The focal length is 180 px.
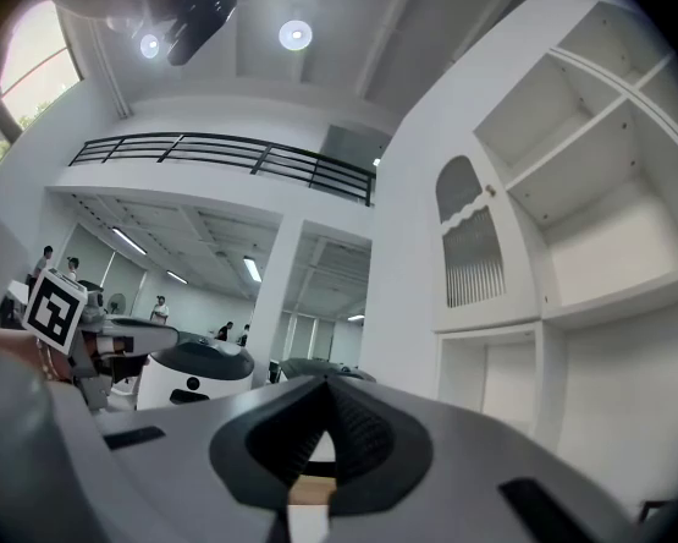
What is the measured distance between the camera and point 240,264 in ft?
12.138

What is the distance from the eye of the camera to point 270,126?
2.767m

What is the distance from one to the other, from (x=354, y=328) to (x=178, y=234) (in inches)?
231.20

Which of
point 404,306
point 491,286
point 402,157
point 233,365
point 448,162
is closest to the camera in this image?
point 491,286

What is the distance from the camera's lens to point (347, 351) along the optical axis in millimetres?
6105

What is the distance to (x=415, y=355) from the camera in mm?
860

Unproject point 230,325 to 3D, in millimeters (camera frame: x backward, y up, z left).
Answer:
(-5203, -1716, 3488)

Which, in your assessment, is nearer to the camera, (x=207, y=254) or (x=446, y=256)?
(x=446, y=256)

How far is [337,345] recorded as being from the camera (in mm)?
6124

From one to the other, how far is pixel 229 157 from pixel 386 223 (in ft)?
7.504

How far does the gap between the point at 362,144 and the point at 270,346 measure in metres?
4.029

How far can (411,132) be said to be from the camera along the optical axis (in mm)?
1710

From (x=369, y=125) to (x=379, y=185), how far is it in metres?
1.806

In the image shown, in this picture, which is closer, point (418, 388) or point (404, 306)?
point (418, 388)

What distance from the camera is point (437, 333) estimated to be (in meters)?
0.488

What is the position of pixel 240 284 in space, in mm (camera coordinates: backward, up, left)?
(-4760, -336, 2773)

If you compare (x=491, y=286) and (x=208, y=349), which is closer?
(x=491, y=286)

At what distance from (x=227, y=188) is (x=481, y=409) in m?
2.494

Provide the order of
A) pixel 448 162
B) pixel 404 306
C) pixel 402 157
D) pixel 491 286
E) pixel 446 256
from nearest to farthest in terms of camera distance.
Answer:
pixel 491 286
pixel 446 256
pixel 448 162
pixel 404 306
pixel 402 157

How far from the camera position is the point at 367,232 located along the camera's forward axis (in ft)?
6.746

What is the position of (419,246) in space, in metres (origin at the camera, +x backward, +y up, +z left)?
(-1.129, 0.163, -0.514)

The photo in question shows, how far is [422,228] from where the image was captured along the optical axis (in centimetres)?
115.3

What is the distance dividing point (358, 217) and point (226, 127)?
283.3 centimetres
